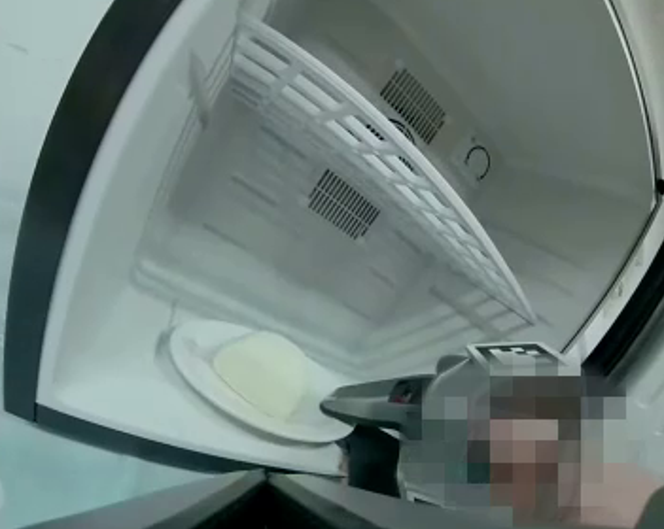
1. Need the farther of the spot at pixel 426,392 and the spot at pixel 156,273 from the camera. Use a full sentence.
When the spot at pixel 426,392 and the spot at pixel 156,273 are compared by camera distance, the farther is the spot at pixel 156,273.
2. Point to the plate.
205,373
